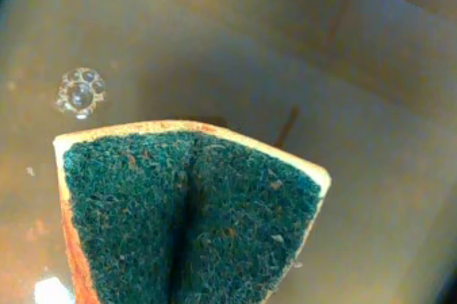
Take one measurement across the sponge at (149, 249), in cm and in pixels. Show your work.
Actual span ≈ 4.4 cm
Endpoints: (62, 210), (262, 301)
Apparent span = √((262 − 62)² + (301 − 210)²) = 220 px
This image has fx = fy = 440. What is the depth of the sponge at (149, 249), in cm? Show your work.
Distance from the camera = focal length × actual span ÷ apparent span = 440 × 4.4 ÷ 220 = 8.8 cm
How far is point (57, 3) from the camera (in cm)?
14.2
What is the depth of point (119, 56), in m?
0.14
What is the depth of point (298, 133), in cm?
14.4
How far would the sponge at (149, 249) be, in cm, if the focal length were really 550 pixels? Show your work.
Distance from the camera = focal length × actual span ÷ apparent span = 550 × 4.4 ÷ 220 = 11.0 cm
